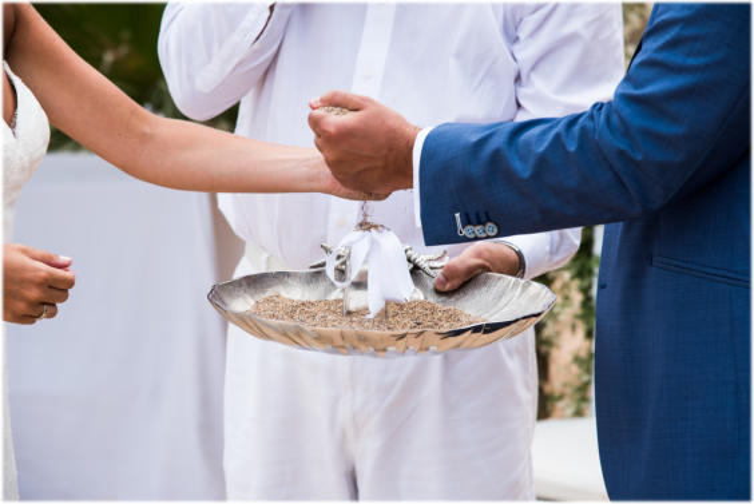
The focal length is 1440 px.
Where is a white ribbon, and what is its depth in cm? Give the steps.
Pixel: (377, 266)
Endpoints: (346, 234), (405, 300)
Size in the image = √((405 − 346)² + (300 − 234)²) = 89 px
Physical size ≈ 10.2 cm
Depth = focal length × physical size / size in the image = 1440 × 10.2 / 89 = 165.0 cm
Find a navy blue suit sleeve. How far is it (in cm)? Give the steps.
Pixel: (607, 138)
Endpoints: (423, 223), (749, 71)
Size in the image = √((749 − 423)² + (223 − 71)²) = 360 px
Physical size ≈ 39.0 cm
Depth = focal length × physical size / size in the image = 1440 × 39.0 / 360 = 156.0 cm
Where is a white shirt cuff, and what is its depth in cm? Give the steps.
Pixel: (416, 173)
Endpoints: (416, 226), (421, 130)
Size in the image = √((421 − 416)² + (226 − 130)²) = 96 px
Physical size ≈ 11.1 cm
Depth = focal length × physical size / size in the image = 1440 × 11.1 / 96 = 166.5 cm
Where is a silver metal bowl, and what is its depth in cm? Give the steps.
Pixel: (314, 285)
Endpoints: (210, 301), (544, 312)
Size in the image = √((544 − 210)² + (312 − 301)²) = 334 px
Physical size ≈ 38.6 cm
Depth = focal length × physical size / size in the image = 1440 × 38.6 / 334 = 166.4 cm
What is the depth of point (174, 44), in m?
1.995
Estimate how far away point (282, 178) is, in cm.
187.9
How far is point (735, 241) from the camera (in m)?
1.564
